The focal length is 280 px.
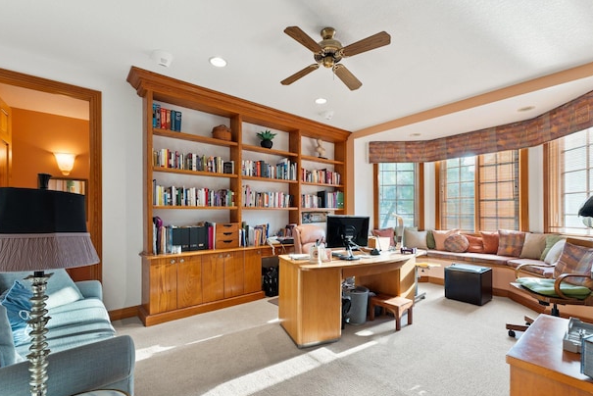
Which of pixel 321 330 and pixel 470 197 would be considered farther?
pixel 470 197

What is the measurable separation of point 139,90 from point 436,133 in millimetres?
4587

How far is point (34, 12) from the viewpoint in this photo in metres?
2.15

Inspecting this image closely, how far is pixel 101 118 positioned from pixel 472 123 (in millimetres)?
5033

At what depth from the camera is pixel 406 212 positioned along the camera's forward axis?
5584mm

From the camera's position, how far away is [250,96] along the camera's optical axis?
370 cm

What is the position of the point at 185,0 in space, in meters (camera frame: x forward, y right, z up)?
(2.00, -0.77, 1.38)

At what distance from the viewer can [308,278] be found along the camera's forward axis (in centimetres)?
253

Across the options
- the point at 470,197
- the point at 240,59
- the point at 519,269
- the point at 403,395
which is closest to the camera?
the point at 403,395

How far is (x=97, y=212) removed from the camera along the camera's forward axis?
3136 mm

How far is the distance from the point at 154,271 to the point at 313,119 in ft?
10.3

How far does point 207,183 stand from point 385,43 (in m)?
2.79

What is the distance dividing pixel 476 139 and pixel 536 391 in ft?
14.8

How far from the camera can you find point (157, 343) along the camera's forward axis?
2.63 metres

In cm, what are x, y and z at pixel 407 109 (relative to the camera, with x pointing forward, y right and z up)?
(413, 163, 130)

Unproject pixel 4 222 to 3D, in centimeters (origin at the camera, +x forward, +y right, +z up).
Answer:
(102, -104, -9)

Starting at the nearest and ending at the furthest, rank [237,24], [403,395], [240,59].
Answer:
[403,395] → [237,24] → [240,59]

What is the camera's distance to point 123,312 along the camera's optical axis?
3.24 meters

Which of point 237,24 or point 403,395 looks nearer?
point 403,395

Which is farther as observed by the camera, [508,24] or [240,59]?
[240,59]

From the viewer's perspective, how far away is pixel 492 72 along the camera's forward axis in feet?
9.60

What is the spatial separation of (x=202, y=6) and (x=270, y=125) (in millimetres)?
2409

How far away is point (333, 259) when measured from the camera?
287cm
